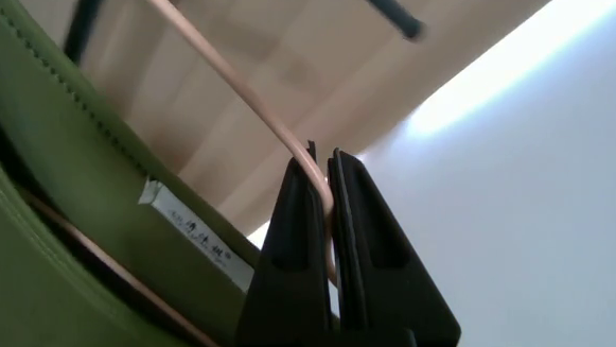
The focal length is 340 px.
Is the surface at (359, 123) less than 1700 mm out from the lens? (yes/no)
Yes.
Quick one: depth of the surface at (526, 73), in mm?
686 mm.
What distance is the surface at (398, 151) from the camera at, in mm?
858 mm.
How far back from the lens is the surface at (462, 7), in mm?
668 mm.
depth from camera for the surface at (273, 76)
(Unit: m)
0.763 m.
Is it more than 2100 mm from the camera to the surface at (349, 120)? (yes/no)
No.
